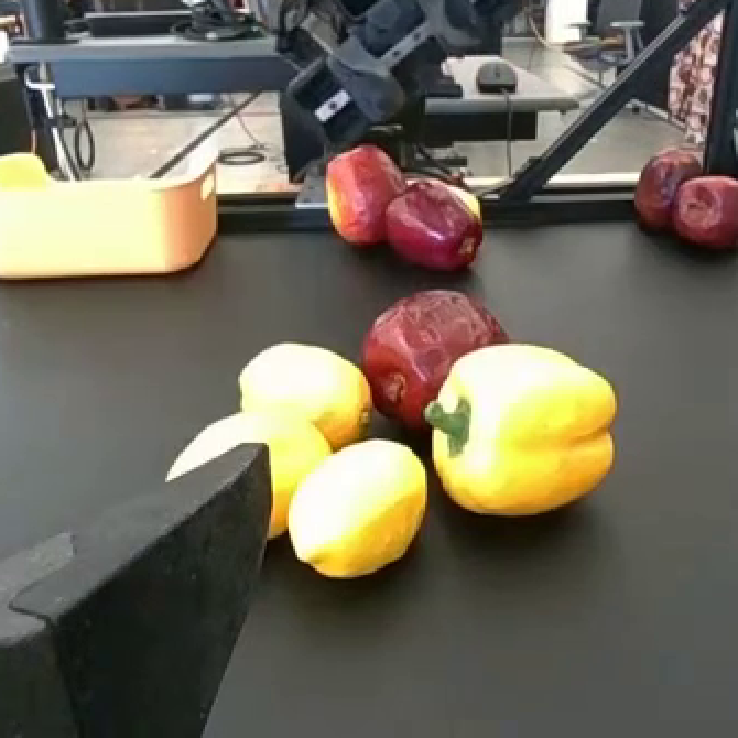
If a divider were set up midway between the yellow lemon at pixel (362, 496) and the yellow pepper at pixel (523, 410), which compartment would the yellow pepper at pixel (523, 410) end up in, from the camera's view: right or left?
Right
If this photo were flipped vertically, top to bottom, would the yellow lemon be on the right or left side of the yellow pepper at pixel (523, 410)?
Left
